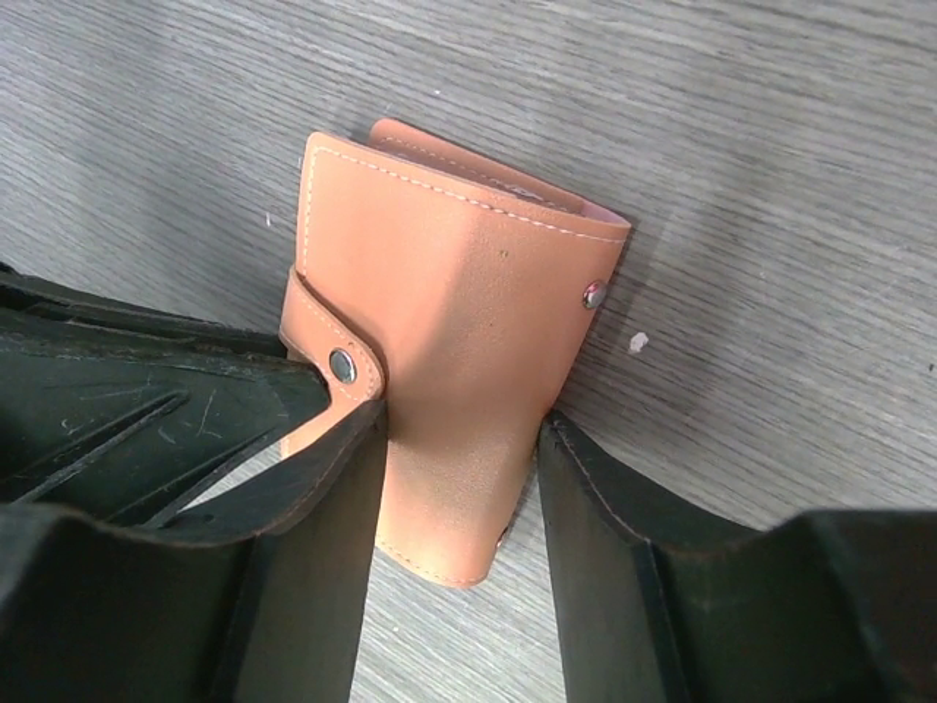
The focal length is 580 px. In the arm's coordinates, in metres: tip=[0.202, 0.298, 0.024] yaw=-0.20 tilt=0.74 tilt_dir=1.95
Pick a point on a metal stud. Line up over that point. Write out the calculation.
Metal stud: at (340, 359)
Where the gripper would land: (459, 420)
Offset right in the image ≈ -0.027 m
Offset up in the image ≈ 0.016 m
Image right, in the arm's axes = (cos(yaw), sin(yaw)) = (cos(-0.20), sin(-0.20)) = (0.980, -0.199)
Image up, in the arm's axes = (-sin(yaw), cos(yaw)) = (0.199, 0.980)
Move = offset right × image right + offset up × image up = -0.027 × (0.980, -0.199) + 0.016 × (0.199, 0.980) = (-0.023, 0.021) m
New position = tip + move = (0.202, 0.298) + (-0.023, 0.021) = (0.179, 0.319) m
Distance to move = √((-0.023)² + 0.021²) = 0.031 m
Already lined up (within 0.02 m)? 0.031 ≥ 0.02, so no
